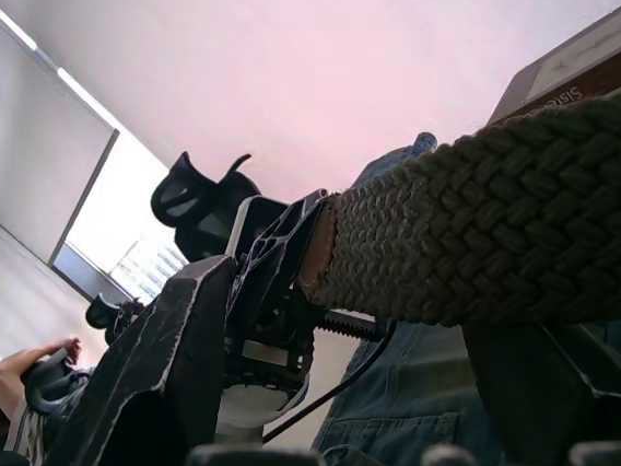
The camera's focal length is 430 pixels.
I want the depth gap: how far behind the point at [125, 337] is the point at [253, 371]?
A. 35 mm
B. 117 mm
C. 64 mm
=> B
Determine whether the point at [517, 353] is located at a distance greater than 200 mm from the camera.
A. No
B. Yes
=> A
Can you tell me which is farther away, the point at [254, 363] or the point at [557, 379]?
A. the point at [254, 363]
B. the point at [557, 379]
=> A
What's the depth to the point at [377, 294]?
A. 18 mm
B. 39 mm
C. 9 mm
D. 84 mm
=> D
